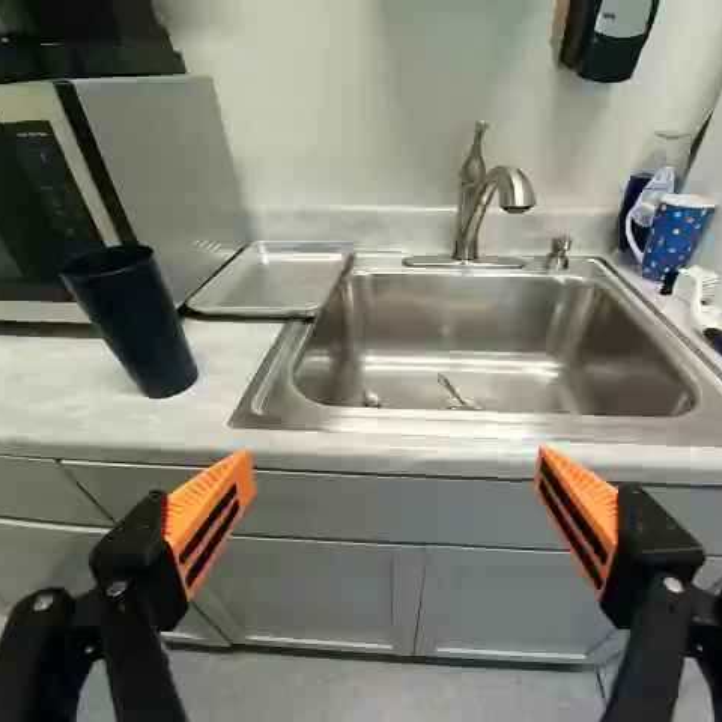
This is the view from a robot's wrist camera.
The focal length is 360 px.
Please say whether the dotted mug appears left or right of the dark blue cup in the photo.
right
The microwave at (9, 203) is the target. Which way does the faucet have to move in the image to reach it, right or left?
left
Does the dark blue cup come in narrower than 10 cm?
yes
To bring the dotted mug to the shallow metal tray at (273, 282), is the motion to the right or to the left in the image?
left
